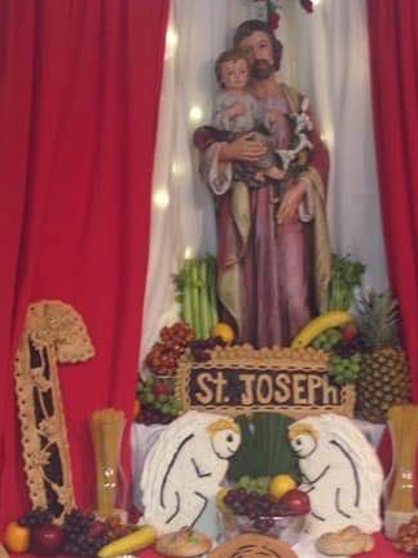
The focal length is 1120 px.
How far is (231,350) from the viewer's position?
164 inches

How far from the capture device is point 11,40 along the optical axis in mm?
3941

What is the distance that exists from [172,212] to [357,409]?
113 cm

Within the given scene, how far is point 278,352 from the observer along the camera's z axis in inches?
163

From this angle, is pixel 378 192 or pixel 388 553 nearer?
pixel 388 553

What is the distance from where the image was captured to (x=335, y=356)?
4.23 m

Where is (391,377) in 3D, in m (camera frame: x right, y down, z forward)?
(0.68, 0.36, 4.12)

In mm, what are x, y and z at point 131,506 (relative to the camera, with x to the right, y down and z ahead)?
(-293, 852, 4159)

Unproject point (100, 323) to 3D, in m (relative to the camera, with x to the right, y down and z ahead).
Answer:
(-0.41, 0.17, 4.25)

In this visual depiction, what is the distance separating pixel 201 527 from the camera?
3848 millimetres

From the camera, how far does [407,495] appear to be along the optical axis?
3.78m

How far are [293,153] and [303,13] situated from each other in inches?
26.5

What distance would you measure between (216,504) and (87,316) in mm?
902

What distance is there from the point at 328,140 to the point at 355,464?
1.49 metres

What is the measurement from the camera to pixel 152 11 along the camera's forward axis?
4397 millimetres

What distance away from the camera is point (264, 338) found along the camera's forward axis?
4370 millimetres

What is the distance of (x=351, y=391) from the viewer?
4.13 meters

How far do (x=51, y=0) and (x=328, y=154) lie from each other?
47.2 inches

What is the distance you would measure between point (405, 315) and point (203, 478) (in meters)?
1.01

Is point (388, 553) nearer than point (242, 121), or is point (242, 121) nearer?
point (388, 553)
